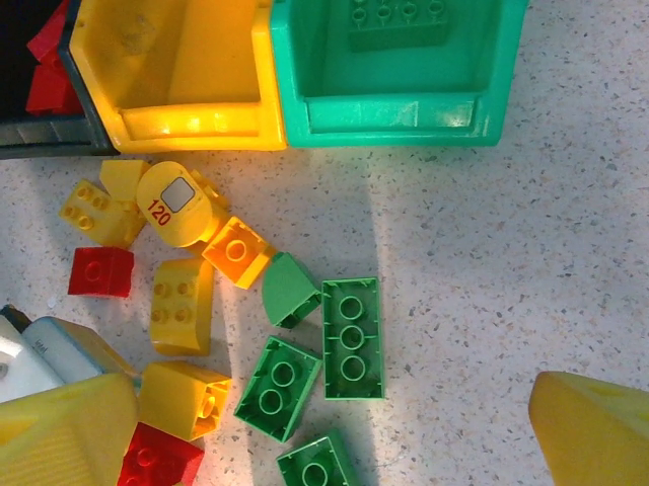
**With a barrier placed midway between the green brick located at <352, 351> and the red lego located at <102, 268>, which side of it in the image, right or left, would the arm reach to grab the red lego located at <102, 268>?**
left

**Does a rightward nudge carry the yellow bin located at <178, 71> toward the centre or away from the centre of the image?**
toward the centre

